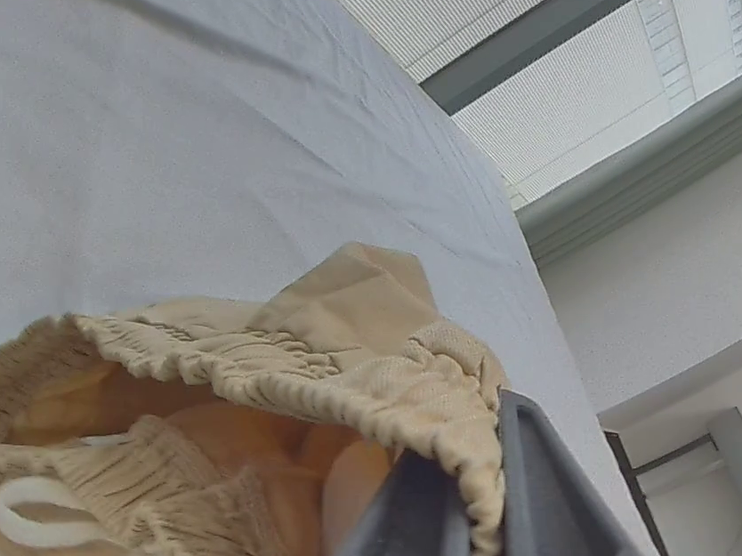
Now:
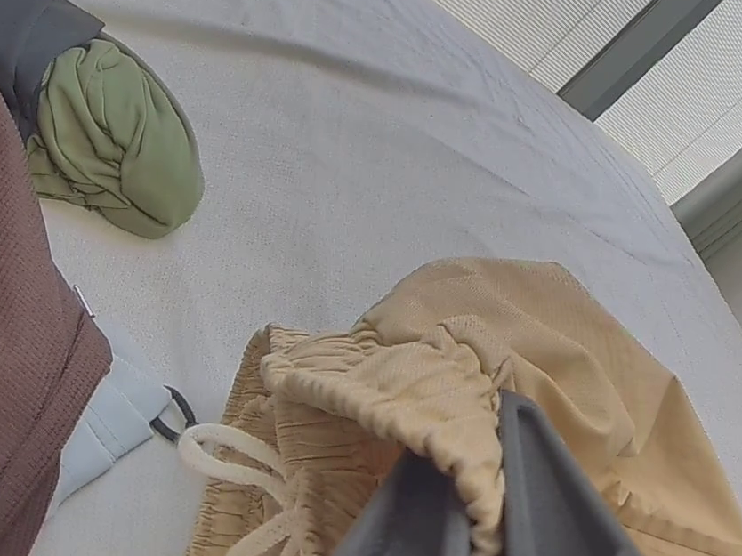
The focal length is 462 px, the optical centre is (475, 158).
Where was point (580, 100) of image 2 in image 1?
[444, 91]
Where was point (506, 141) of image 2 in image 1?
[337, 119]
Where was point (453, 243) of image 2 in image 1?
[237, 209]
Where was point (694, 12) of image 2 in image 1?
[567, 27]
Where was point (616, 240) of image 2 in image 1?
[435, 232]
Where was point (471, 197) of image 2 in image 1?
[273, 167]
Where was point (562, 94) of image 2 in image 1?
[426, 83]
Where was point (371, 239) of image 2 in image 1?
[146, 193]
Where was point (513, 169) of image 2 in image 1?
[335, 147]
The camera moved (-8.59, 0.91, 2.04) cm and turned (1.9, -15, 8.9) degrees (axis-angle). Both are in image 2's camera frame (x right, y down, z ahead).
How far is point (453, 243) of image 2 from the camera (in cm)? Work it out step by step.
Same point in image 1: (237, 209)
Lens distortion: too large to triangulate
Estimated depth ≈ 45.6 cm
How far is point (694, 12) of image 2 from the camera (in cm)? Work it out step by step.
Same point in image 1: (567, 27)
Lens distortion: too large to triangulate
Estimated depth ≈ 134.9 cm
